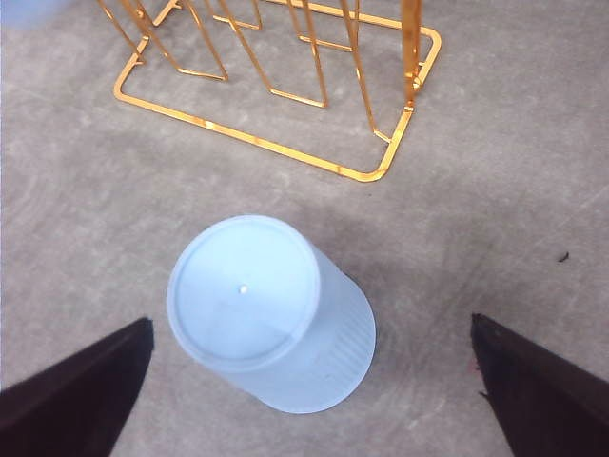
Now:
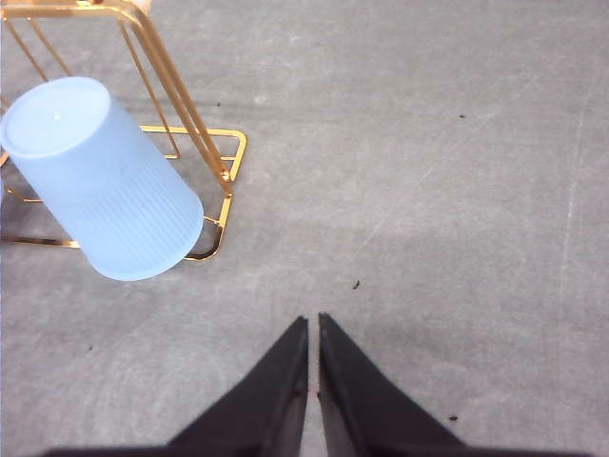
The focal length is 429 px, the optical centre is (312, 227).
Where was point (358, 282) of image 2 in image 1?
[567, 254]
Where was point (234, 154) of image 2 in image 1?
[424, 58]
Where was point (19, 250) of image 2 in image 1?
[167, 126]
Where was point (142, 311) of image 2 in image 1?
[290, 224]
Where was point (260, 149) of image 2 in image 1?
[458, 55]
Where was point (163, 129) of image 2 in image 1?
[340, 13]
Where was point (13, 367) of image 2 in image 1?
[150, 249]
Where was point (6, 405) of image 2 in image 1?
[138, 287]
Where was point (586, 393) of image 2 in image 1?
out of view
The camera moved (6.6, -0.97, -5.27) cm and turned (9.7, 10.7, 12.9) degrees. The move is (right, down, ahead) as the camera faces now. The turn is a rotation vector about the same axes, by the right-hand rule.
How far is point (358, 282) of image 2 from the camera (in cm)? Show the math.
Match in image 1: (567, 254)
Lens distortion: small
With the camera's turn undone = (567, 254) rotated by (-9.7, -10.7, -12.9) degrees = (479, 277)
Disparity in x = 479 - 358 = 121 px
Pixels from centre = 479 - 312 = 167 px
Depth = (focal length × move right - pixels from centre × move ahead) / disparity = (429 × 6.6 - 167 × (-5.27)) / 121 = (2831.4 - (-880.09)) / 121 = 3711.49 / 121 = 30.7 cm
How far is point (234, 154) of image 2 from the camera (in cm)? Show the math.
Match in image 1: (424, 58)
Lens distortion: small
With the camera's turn undone = (424, 58) rotated by (-9.7, -10.7, -12.9) degrees = (309, 129)
Disparity in x = 309 - 234 = 75 px
Pixels from centre = 309 - 312 = -3 px
Depth = (focal length × move right - pixels from centre × move ahead) / disparity = (429 × 6.6 - (-3) × (-5.27)) / 75 = (2831.4 - 15.81) / 75 = 2815.59 / 75 = 37.5 cm
